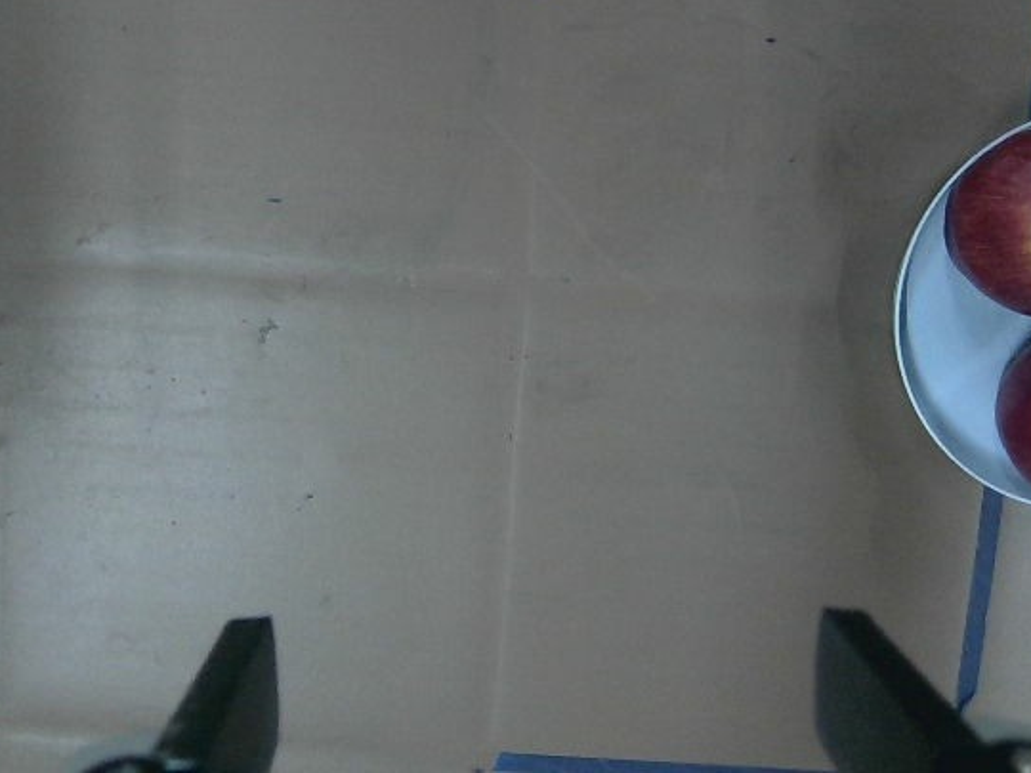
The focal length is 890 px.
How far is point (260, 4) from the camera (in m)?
0.395
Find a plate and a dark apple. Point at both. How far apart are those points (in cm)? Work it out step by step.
Plate: pixel (957, 338), depth ≈ 40.2 cm
Dark apple: pixel (1016, 201), depth ≈ 34.1 cm
Offset across the image ≈ 5.5 cm
Depth offset = 40.2 - 34.1 = 6.1 cm
Distance = √(offset across the image² + depth offset²) = √(5.5² + 6.1²) = 8.2 cm
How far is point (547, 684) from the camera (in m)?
0.432
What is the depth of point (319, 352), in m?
0.413
